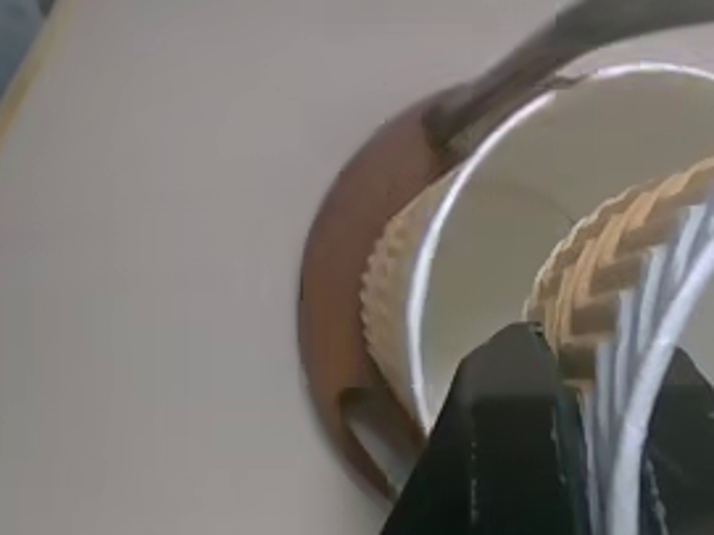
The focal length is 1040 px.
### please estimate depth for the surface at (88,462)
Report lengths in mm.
Estimated at 239 mm.

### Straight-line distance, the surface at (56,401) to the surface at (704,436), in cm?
Straight line: 19.5 cm.

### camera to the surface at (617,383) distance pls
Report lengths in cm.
6.9 cm from the camera.

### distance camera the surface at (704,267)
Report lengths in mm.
The camera is 69 mm from the surface at (704,267).

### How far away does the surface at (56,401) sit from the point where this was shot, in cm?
I'd say 23.8 cm.

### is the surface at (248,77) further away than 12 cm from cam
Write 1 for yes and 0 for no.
1

